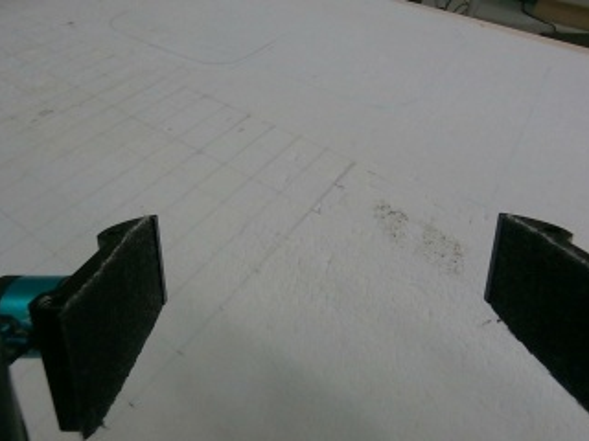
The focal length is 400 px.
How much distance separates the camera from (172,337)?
6.10 inches

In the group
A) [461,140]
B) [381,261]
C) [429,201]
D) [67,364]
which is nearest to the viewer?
[67,364]

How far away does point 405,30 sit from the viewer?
37.0 cm

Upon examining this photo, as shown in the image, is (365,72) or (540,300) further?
(365,72)

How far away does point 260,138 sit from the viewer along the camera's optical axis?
0.245 meters

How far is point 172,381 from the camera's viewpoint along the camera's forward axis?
144 millimetres

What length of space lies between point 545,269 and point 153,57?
311 millimetres

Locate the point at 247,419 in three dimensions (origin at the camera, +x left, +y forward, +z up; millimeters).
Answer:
(16, 137, -69)

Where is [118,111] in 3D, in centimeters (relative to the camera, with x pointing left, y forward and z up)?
(11.5, 25.7, 7.2)

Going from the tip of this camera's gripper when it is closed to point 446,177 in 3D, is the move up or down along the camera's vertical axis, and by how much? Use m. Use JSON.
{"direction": "up", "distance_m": 0.031}

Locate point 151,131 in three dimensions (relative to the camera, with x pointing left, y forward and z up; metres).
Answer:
(0.088, 0.244, 0.055)

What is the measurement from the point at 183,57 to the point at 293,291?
0.228 meters

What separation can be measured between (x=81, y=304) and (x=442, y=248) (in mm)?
168

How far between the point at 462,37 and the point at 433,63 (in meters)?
0.068

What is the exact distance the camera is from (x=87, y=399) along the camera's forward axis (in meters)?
0.065

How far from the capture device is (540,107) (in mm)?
288

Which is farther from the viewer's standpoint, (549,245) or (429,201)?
(429,201)

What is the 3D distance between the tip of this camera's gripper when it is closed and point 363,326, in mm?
67

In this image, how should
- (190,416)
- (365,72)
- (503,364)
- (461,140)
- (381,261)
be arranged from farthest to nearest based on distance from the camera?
(365,72) → (461,140) → (381,261) → (503,364) → (190,416)

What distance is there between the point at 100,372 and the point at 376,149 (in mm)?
207

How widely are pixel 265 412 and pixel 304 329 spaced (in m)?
0.035

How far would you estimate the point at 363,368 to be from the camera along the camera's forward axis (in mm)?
152

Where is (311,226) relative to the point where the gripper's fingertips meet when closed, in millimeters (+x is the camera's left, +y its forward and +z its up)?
(-3, 86, 3)

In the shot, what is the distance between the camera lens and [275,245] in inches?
7.44

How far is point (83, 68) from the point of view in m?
0.292

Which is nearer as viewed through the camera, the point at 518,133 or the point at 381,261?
the point at 381,261

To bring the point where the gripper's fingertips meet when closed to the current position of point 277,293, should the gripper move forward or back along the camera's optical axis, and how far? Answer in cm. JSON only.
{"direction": "forward", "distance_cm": 5.9}
